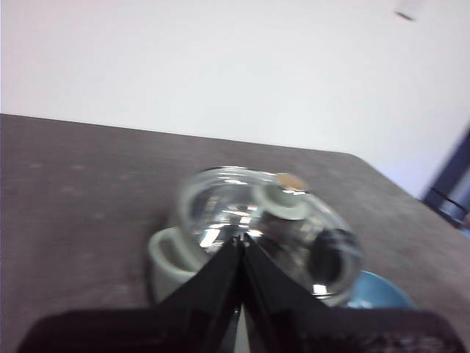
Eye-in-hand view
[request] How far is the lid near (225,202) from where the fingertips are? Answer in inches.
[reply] 13.4 inches
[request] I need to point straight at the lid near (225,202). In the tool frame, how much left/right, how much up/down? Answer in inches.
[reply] left: 0.8 inches, then down: 5.0 inches
